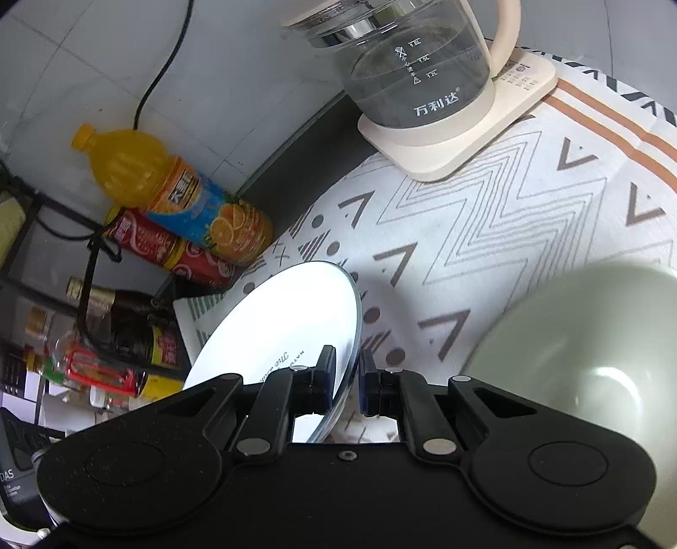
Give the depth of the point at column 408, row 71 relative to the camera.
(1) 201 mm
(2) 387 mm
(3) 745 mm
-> 1
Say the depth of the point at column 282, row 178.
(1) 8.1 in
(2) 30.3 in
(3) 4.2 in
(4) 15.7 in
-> 4
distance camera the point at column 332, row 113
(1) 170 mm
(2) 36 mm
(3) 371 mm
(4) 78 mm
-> 3
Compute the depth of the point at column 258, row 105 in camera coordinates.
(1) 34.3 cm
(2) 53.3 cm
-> 1
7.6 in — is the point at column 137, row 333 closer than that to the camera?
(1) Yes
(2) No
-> 2
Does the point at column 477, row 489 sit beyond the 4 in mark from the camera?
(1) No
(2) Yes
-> 1
